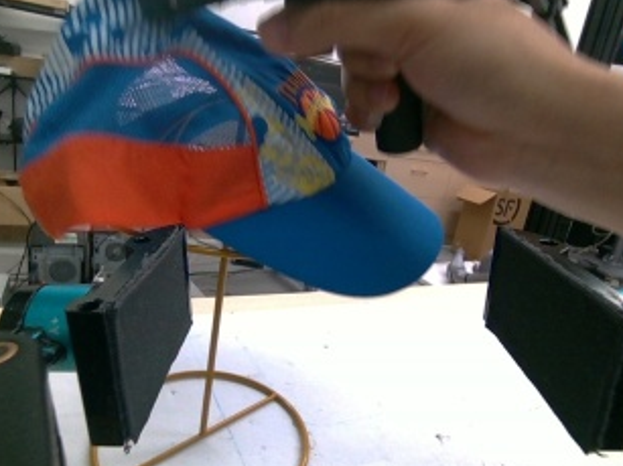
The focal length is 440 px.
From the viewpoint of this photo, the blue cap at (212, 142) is 0.19 metres away.
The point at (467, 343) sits 0.56 metres from the camera.
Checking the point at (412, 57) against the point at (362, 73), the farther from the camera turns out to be the point at (362, 73).
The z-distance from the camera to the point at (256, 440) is 0.34 metres.
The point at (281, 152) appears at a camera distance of 0.20 metres.
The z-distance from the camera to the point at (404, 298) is 0.67 metres.
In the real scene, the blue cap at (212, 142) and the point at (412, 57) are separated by 0.09 metres, point to point.
